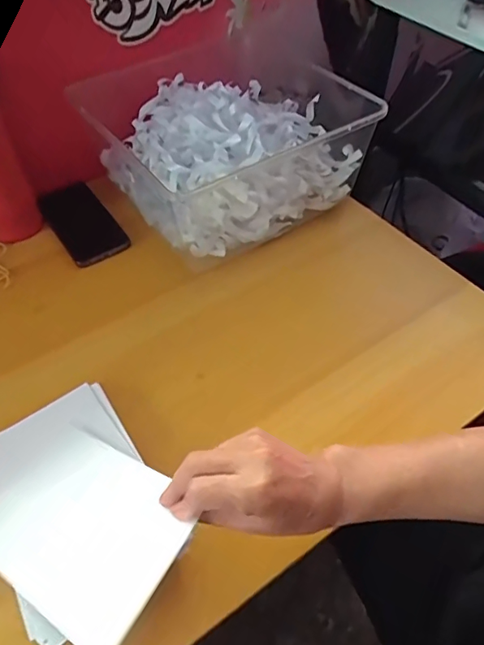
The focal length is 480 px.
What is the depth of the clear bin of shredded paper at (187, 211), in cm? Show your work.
Endpoints: (71, 102), (387, 104)
True size ≈ 41.3 cm
Size in the image = sqrt((387 - 71)^2 + (104 - 102)^2) = 316 px
Depth = focal length * true size / size in the image = 480 * 41.3 / 316 = 62.7 cm
